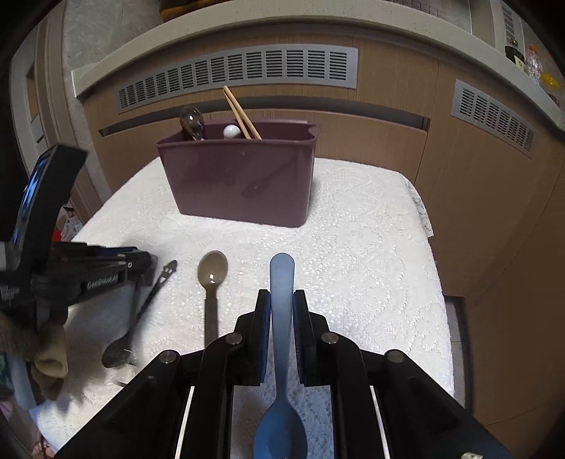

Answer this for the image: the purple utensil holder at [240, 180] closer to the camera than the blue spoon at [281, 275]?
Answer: no
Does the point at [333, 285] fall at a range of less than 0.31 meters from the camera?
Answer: yes
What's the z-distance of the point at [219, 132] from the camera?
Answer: roughly 0.257 meters
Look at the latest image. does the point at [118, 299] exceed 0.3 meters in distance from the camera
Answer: no
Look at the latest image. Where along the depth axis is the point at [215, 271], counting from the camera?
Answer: roughly 0.207 meters
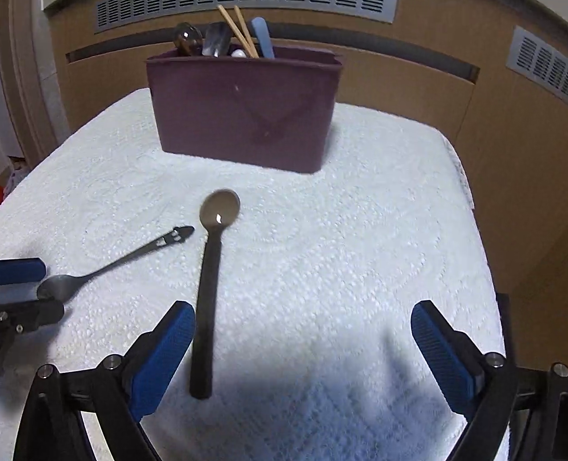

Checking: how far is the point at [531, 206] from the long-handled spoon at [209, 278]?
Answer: roughly 0.618 meters
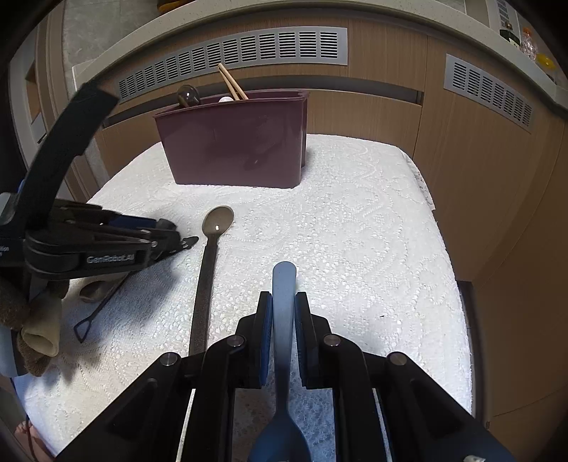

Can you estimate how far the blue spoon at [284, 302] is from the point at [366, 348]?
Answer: roughly 0.061 meters
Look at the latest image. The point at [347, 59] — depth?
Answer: roughly 0.273 meters
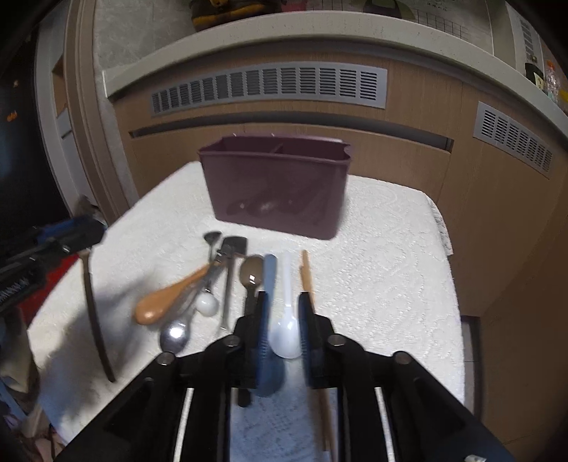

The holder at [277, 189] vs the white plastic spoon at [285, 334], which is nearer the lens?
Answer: the white plastic spoon
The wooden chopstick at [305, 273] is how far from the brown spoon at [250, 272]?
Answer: roughly 0.058 meters
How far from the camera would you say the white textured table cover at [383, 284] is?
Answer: roughly 0.212 meters
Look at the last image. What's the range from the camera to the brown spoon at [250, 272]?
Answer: roughly 0.230 meters
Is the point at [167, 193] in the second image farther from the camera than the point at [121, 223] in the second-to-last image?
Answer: yes
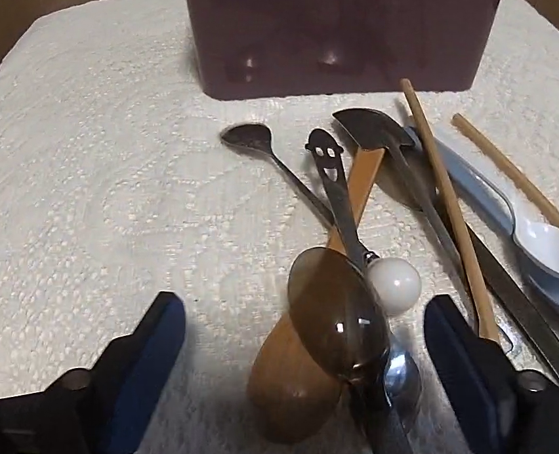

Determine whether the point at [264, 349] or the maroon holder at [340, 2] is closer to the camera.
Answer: the point at [264, 349]
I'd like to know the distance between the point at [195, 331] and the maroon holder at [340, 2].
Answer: roughly 0.168 meters
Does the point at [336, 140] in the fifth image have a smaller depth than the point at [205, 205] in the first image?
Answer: yes
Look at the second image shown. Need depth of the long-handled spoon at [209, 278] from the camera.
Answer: roughly 0.168 meters
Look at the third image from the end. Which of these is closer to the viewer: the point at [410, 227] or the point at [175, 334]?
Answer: the point at [175, 334]
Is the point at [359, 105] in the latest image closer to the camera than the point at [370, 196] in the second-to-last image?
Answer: yes
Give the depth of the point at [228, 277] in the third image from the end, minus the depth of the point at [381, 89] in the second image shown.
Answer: -0.200 meters
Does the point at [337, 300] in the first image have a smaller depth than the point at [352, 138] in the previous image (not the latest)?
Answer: yes
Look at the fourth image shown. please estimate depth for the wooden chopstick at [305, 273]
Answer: roughly 0.228 meters
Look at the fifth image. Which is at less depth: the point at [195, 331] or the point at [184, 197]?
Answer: the point at [195, 331]
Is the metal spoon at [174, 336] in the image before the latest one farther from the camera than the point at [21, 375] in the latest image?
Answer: yes
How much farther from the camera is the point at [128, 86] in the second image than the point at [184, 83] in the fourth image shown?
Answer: 0.074 meters
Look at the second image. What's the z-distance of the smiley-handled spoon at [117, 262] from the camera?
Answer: roughly 0.173 meters
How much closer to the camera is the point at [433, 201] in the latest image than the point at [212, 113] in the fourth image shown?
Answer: 0.245 meters
